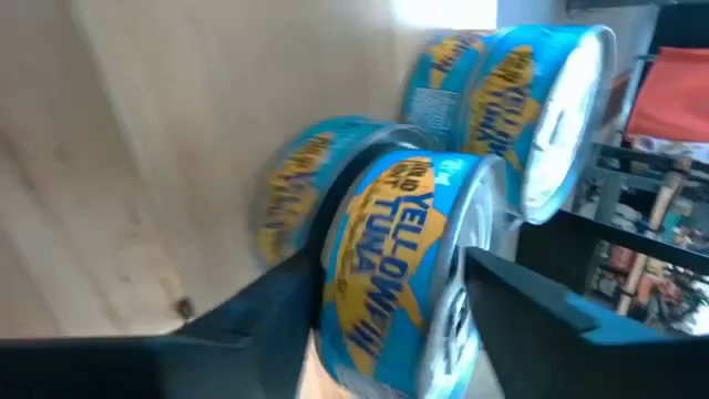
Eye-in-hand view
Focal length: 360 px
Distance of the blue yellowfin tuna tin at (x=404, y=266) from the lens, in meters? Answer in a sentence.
The blue yellowfin tuna tin at (x=404, y=266) appears at a camera distance of 0.085 m.
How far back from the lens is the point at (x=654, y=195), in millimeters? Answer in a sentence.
The range from the camera to the point at (x=654, y=195) is 2857 mm.
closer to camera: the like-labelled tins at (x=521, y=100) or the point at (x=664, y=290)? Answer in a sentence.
Comparing how far the like-labelled tins at (x=521, y=100) and the point at (x=664, y=290) are from the camera, the nearer is the like-labelled tins at (x=521, y=100).
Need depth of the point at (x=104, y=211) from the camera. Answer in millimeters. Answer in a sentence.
From the lens, the point at (x=104, y=211) is about 142 mm away.
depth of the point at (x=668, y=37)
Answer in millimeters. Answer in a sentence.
The distance between the lens and the point at (x=668, y=37) is 3692 mm.
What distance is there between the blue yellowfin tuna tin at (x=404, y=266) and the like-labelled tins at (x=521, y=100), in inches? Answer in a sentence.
The vector from the blue yellowfin tuna tin at (x=404, y=266) to the like-labelled tins at (x=521, y=100) has a length of 3.6 in.
